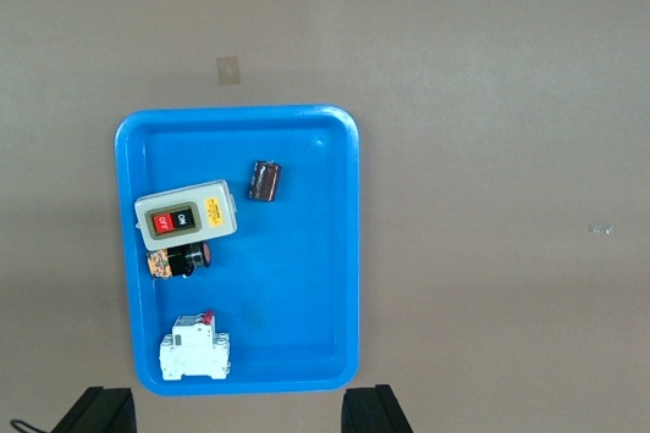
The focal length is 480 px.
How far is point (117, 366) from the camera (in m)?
0.589
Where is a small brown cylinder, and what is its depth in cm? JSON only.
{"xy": [266, 173], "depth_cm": 52.2}
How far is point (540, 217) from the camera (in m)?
0.559
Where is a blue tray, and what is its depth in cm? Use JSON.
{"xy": [280, 286], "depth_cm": 57.2}
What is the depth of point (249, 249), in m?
0.562
